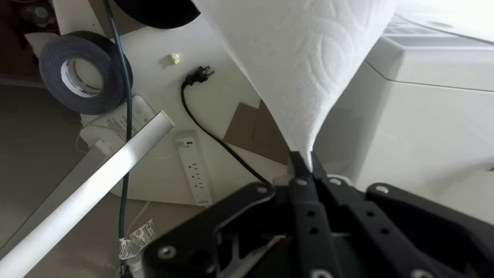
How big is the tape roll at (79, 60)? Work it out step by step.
Physical size ~ 15.7 cm
Edge pixels: (75, 31), (87, 114)
Size in pixels = sqrt((87 - 75)**2 + (114 - 31)**2) = 84 px
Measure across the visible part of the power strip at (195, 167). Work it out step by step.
Physical size ~ 5.0 cm
Edge pixels: (184, 171), (205, 165)
Size in pixels = sqrt((205 - 184)**2 + (171 - 165)**2) = 22 px
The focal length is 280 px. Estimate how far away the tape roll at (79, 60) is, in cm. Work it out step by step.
Depth = focal length * physical size / size in pixels = 280 * 15.7 / 84 = 52.3 cm
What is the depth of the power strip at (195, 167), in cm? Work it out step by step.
Depth = focal length * physical size / size in pixels = 280 * 5.0 / 22 = 63.6 cm
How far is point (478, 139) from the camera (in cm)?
26.5
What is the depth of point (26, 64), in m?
1.158
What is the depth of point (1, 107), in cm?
114.0
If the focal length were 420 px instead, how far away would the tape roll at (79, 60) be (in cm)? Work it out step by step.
Depth = focal length * physical size / size in pixels = 420 * 15.7 / 84 = 78.5 cm
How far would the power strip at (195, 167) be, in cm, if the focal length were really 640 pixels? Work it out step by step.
Depth = focal length * physical size / size in pixels = 640 * 5.0 / 22 = 145.5 cm
